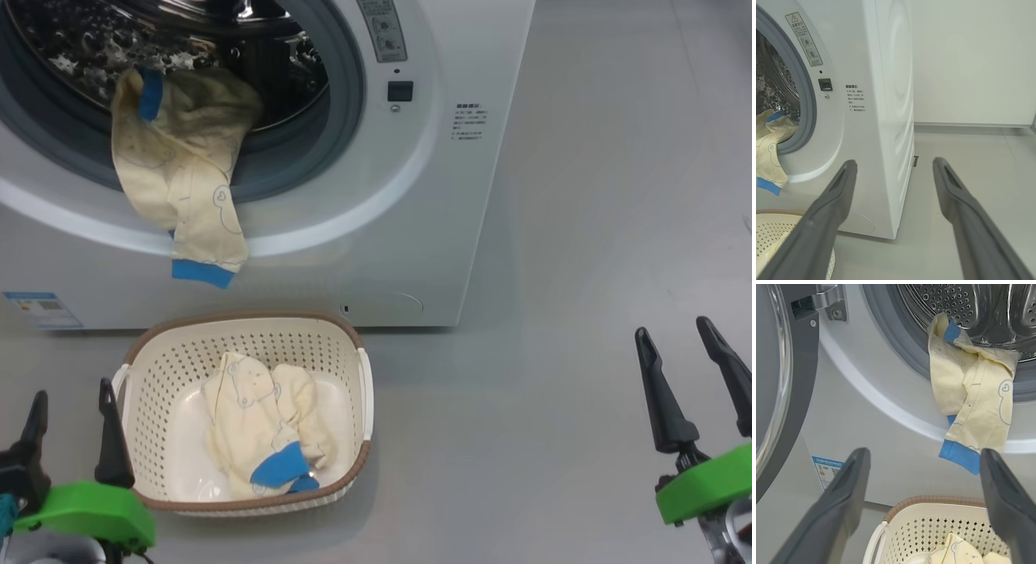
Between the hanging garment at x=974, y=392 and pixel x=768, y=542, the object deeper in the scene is pixel x=768, y=542.
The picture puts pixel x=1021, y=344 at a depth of 39.4 cm.
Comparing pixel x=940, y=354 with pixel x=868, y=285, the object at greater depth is pixel x=940, y=354.
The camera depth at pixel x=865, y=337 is 35.0 cm.
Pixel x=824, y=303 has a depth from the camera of 30.9 cm.
